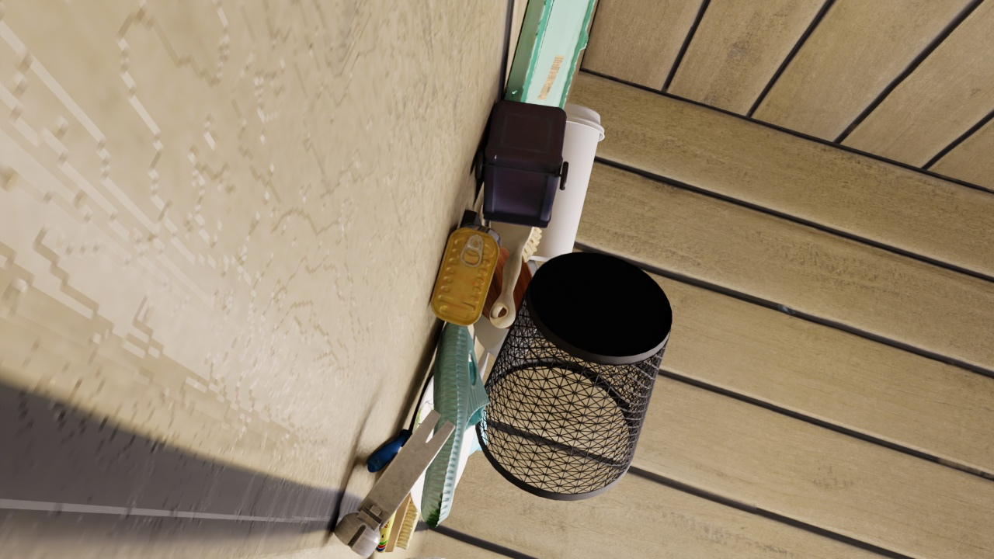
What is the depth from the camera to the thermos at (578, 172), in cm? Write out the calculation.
Edge pixels: (581, 105), (544, 261)
Actual size across the line of sight ~ 23.9 cm
Size in the image = sqrt((581 - 544)**2 + (261 - 105)**2) = 160 px
Focal length ~ 710 px
Distance from the camera = focal length * actual size / size in the image = 710 * 23.9 / 160 = 106.1 cm
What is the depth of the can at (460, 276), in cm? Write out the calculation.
Edge pixels: (477, 225), (448, 323)
Actual size across the line of sight ~ 10.6 cm
Size in the image = sqrt((477 - 448)**2 + (323 - 225)**2) = 102 px
Distance from the camera = focal length * actual size / size in the image = 710 * 10.6 / 102 = 73.8 cm
